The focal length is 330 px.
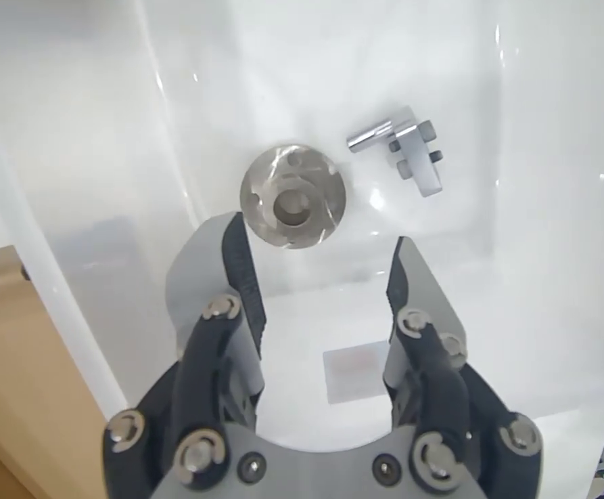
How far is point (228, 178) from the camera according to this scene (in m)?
0.17

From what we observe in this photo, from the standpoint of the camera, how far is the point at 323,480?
0.191ft

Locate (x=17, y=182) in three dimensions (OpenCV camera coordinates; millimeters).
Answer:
(-76, -18, 83)

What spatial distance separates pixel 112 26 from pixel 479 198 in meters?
0.21

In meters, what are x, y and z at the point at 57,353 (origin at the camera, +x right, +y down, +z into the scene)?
(-0.163, 0.069, 0.210)

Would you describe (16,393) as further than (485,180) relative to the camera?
Yes

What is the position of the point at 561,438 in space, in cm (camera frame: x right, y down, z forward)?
(24.0, 17.6, 28.4)

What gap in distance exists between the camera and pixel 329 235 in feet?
0.60

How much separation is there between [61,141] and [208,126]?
0.08 metres

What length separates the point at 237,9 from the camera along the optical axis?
14.5cm

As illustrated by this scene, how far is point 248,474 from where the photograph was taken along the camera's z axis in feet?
0.20

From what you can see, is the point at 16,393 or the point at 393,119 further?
the point at 16,393

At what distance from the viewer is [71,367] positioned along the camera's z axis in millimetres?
215

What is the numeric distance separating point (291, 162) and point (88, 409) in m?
0.23

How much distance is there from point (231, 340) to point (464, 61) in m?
0.17

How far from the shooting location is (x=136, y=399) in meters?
0.12

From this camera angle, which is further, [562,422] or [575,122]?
[562,422]

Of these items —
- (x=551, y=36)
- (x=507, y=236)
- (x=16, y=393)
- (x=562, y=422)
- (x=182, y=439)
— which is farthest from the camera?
(x=562, y=422)

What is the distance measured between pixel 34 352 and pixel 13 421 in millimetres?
77

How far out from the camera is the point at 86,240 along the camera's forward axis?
0.346 ft

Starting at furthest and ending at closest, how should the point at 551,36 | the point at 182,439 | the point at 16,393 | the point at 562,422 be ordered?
the point at 562,422, the point at 16,393, the point at 551,36, the point at 182,439

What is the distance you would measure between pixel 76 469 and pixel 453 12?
0.40 meters

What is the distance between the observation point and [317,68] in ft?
0.51
